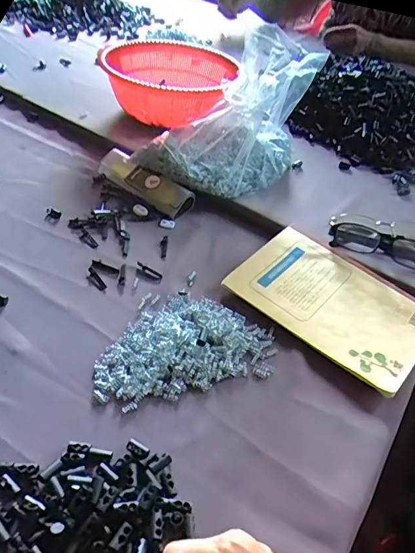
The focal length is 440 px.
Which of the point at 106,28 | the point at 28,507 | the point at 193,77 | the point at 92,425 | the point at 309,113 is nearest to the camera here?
the point at 28,507

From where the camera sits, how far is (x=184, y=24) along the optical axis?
1.282 meters

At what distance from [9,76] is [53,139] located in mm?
261

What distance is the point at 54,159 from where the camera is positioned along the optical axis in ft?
2.239

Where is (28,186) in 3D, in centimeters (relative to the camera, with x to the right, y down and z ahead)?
(-25.2, -12.8, 62.6)

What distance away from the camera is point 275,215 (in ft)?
2.022

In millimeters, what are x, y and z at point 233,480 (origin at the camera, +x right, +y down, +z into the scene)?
(20, 160, 348)

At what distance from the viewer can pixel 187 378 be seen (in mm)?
412

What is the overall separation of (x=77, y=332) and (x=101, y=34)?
3.166 feet

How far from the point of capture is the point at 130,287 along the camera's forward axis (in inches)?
19.53

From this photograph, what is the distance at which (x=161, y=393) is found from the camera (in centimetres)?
40.1

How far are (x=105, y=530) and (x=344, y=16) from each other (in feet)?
5.259

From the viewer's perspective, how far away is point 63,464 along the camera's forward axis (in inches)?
13.43

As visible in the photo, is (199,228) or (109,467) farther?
(199,228)

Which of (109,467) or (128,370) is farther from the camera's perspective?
(128,370)

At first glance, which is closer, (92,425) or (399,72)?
(92,425)

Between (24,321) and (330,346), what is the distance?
1.018 feet

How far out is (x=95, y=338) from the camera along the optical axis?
17.45 inches

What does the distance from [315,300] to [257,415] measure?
15.7cm

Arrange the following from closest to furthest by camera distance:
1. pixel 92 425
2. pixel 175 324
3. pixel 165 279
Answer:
1. pixel 92 425
2. pixel 175 324
3. pixel 165 279

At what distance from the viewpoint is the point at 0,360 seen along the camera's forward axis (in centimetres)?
41.0

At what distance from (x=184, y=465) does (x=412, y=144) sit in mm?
712

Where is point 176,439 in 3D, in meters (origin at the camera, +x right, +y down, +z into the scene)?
(-0.026, 0.135, 0.366)
